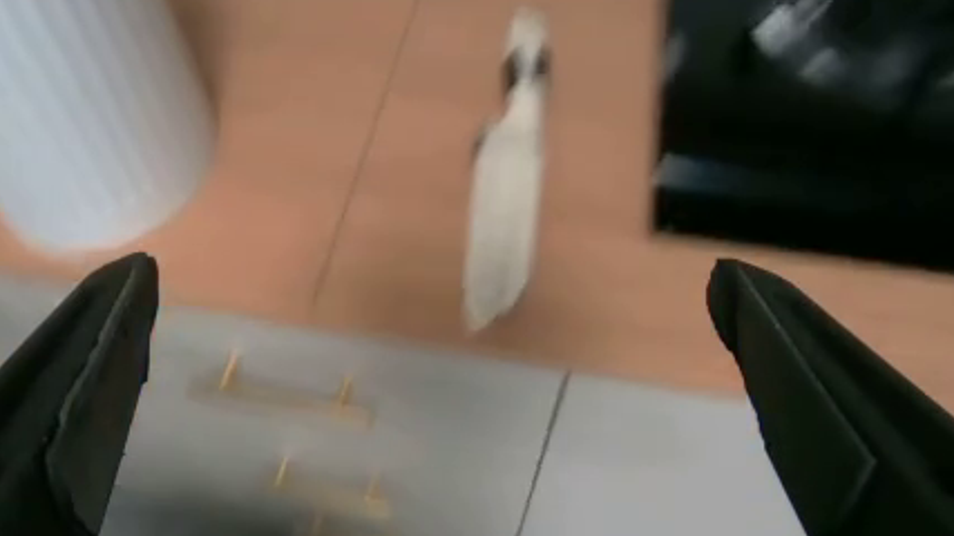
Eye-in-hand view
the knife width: 42 mm.
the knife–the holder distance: 263 mm.
